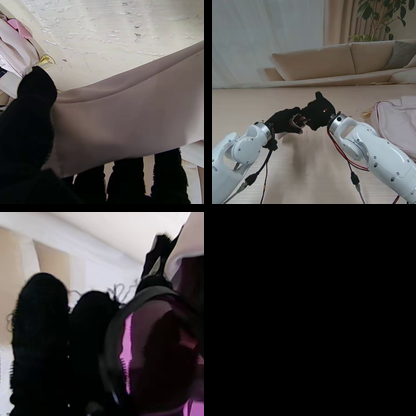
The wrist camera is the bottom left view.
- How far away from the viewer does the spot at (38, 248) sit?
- 483mm
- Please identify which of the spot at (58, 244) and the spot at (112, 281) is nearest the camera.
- The spot at (58, 244)
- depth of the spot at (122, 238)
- 587mm
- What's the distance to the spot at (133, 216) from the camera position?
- 456mm
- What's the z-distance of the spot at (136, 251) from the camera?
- 667mm
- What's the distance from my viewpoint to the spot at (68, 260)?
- 539mm
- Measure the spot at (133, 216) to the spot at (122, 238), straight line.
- 132mm
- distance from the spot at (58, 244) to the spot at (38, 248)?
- 49mm
